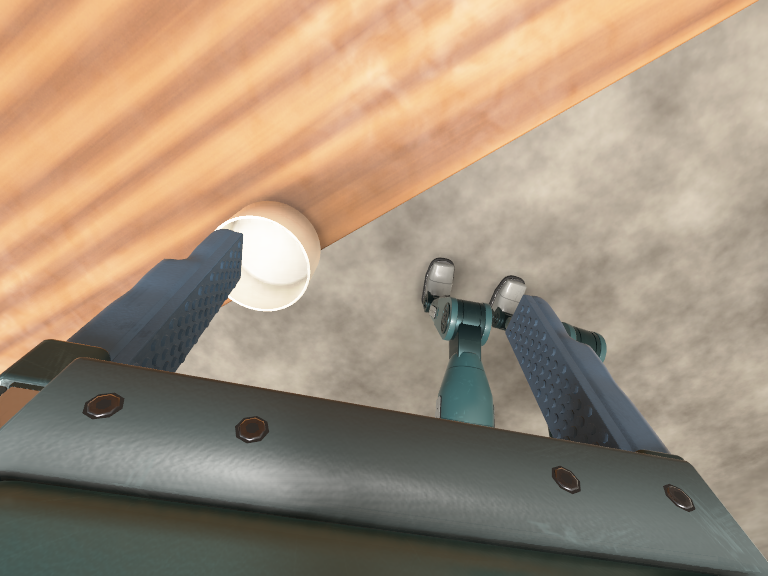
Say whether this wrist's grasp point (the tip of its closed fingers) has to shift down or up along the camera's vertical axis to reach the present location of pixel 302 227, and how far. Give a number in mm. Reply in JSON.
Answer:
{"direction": "up", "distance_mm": 58}

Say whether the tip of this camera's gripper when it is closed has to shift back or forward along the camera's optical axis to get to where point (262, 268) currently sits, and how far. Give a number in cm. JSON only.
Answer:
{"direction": "forward", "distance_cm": 27.6}

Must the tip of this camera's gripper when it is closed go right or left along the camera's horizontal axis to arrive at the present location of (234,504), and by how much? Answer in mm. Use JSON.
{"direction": "left", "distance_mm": 19}

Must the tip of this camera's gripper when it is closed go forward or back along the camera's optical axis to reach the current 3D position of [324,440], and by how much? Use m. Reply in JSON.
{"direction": "back", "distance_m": 0.095}

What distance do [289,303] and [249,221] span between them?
0.100 meters

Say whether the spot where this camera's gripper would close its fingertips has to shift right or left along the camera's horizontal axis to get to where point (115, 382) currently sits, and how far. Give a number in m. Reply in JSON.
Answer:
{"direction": "left", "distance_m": 0.040}

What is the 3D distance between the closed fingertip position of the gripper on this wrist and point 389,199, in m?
0.253

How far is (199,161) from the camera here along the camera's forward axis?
1.250 feet

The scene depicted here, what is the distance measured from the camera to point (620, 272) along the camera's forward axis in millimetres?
1326

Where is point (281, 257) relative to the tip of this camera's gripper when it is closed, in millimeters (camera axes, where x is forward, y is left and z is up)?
(269, 113, 33)

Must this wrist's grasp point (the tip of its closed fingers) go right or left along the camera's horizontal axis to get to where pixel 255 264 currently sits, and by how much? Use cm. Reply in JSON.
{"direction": "left", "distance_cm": 14.3}

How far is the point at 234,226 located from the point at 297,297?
108mm

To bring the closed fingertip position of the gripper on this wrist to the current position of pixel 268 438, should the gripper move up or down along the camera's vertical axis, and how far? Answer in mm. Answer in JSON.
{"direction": "down", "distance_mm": 23}

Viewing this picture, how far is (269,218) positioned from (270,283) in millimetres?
109

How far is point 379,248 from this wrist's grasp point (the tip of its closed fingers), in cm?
118.0

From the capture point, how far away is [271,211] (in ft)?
1.188

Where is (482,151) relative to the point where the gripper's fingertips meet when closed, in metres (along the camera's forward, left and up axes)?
(0.212, -0.094, 0.129)

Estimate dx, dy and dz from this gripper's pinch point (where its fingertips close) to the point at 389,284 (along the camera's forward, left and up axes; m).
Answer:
(1.235, -0.020, 0.012)

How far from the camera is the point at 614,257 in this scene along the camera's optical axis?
130.2 centimetres

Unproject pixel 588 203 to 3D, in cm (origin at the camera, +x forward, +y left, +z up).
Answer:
(122.2, -65.3, 27.0)
